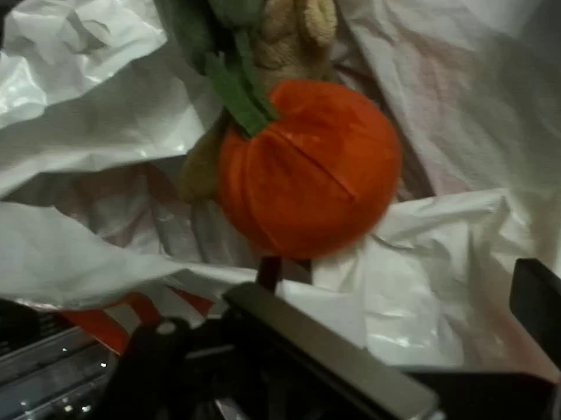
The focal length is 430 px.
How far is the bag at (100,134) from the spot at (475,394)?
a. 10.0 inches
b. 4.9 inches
a. 10.0 inches
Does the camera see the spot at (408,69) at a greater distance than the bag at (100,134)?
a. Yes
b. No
b. No
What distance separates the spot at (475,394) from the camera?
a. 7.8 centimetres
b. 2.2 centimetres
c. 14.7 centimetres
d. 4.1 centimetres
a. 7.8 centimetres
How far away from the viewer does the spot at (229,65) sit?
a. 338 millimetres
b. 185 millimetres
b. 185 millimetres
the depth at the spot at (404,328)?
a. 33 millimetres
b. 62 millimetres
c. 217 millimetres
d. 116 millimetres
c. 217 millimetres
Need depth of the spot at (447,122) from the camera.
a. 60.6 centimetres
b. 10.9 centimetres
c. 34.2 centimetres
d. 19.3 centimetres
d. 19.3 centimetres
